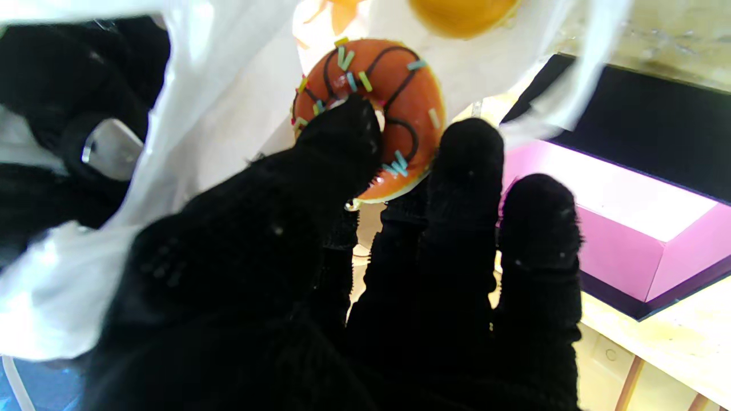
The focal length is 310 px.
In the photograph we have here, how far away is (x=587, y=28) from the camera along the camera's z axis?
0.180 metres

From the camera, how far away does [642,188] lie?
0.225m

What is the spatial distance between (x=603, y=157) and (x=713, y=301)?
225mm

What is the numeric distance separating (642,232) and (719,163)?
0.133 m

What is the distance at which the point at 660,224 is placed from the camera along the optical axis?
0.235 metres

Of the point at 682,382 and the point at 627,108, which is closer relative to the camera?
the point at 627,108

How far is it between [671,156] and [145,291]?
0.208 meters

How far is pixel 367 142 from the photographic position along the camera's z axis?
0.086 m

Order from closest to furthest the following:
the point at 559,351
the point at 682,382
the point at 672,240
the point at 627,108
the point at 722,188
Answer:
the point at 559,351 → the point at 722,188 → the point at 627,108 → the point at 672,240 → the point at 682,382

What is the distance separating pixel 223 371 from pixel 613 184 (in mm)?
291

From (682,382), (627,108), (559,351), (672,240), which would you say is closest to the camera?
(559,351)

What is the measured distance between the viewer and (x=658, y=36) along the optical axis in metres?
0.163

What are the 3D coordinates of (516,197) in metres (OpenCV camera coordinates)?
(0.048, -0.004, 0.097)

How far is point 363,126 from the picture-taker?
0.085 metres

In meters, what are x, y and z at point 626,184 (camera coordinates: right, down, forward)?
(0.197, -0.020, 0.231)

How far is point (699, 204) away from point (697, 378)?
0.869 ft

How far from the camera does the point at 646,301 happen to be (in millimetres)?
215

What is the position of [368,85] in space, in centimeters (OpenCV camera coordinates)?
(0.2, -4.0, 10.1)

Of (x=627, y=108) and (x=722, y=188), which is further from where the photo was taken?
(x=627, y=108)

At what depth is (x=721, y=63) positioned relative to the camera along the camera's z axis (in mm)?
153

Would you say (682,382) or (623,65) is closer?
(623,65)

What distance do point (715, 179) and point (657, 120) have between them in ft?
0.133

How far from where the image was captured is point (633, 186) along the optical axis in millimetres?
229
